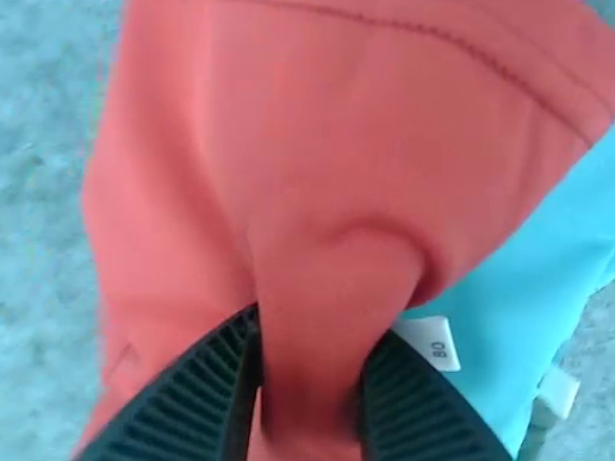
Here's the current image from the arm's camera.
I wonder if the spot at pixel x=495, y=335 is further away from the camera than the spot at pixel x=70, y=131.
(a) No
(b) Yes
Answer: (a)
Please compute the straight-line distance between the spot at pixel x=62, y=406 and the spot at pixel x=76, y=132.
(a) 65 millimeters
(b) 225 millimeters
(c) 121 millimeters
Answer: (c)
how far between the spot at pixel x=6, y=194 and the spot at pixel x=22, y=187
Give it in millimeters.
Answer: 7 millimeters.
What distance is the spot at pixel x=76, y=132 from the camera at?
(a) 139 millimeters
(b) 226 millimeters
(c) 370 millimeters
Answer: (b)
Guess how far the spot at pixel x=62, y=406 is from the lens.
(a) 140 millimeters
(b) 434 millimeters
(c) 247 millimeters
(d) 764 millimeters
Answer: (c)
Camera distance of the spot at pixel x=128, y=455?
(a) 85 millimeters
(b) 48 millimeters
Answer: (a)
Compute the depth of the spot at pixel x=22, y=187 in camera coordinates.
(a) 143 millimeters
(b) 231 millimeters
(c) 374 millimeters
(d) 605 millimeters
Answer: (b)
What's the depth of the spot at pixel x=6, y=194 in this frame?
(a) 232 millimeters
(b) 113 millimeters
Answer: (a)
